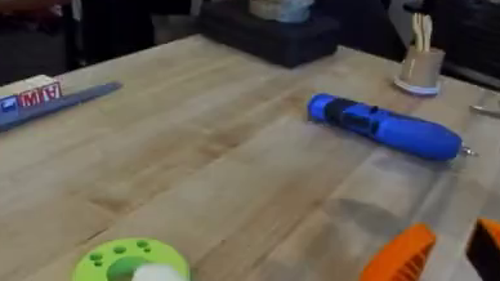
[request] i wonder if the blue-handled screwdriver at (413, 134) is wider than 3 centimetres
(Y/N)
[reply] Y.
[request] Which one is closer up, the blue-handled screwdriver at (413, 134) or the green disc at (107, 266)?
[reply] The green disc.
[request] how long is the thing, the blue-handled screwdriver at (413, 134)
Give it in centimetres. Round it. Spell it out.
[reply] Twenty-three centimetres.
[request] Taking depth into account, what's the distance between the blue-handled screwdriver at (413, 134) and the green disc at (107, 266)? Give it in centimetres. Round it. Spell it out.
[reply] Forty-one centimetres.
